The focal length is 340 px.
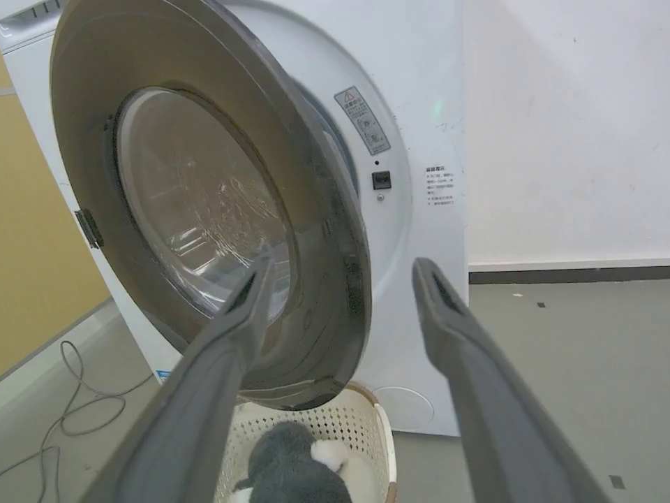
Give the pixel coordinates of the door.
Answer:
(81, 140)

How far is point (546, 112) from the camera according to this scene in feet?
2.514

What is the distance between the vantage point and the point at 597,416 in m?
0.594

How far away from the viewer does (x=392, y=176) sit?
0.416 m

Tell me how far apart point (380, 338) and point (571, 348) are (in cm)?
51.0

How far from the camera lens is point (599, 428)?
574 mm

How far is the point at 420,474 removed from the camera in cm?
56.6

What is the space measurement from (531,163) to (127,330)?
4.293ft

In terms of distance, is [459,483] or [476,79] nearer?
[459,483]

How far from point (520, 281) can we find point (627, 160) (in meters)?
0.386

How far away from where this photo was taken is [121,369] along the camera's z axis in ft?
3.165

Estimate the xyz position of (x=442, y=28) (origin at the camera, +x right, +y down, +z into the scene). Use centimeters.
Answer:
(10.3, -21.4, 32.2)

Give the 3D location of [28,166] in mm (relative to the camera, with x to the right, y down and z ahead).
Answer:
(-883, -245, 956)

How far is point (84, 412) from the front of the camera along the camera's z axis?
0.835m

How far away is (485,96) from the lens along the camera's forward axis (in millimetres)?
782

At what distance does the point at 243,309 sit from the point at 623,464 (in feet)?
2.357

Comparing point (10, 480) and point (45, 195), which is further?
point (45, 195)

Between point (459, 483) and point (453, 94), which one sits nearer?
point (453, 94)
